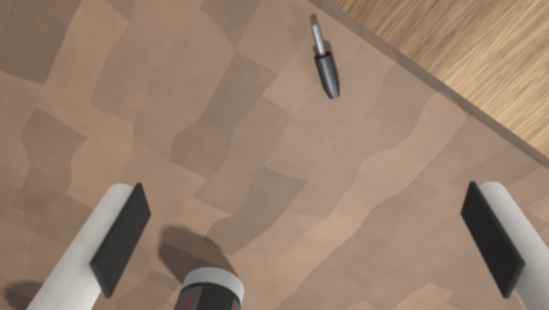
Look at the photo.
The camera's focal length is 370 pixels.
Between the plug at x=325, y=67 and pixel x=124, y=87, the distance is 12.8 centimetres.
The z-distance from the camera to the plug at x=325, y=67 is 20.4 centimetres.
Relative to the camera, pixel x=360, y=262 sits at a depth of 30.7 centimetres.
Taking pixel x=203, y=242 as the reference, pixel x=446, y=74 is farther away by 75.1 centimetres.
The scene depth at pixel x=316, y=185 is 26.6 centimetres.
Between pixel x=212, y=209 and pixel x=124, y=87, the object deeper in the scene is pixel x=212, y=209.
